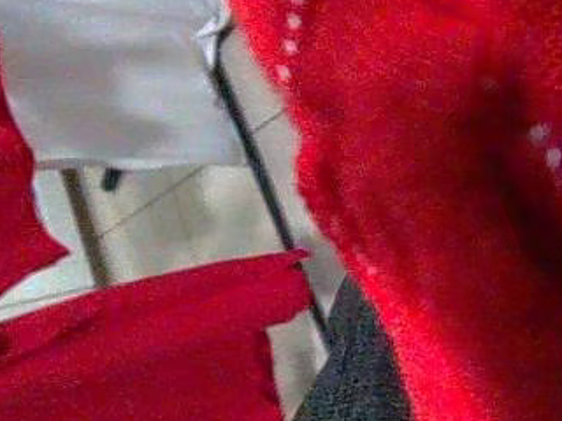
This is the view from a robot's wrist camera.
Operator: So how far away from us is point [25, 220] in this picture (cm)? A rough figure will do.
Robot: Somewhere near 80 centimetres.
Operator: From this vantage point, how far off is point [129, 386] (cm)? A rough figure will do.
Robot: Estimated at 77 centimetres.
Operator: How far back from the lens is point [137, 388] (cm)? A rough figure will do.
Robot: I'd estimate 78 centimetres.
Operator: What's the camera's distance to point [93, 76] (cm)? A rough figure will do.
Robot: 95 centimetres or so.
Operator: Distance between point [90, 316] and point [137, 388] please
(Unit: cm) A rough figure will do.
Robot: My estimate is 12 centimetres.
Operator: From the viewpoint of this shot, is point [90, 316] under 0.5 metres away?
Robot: Nope.
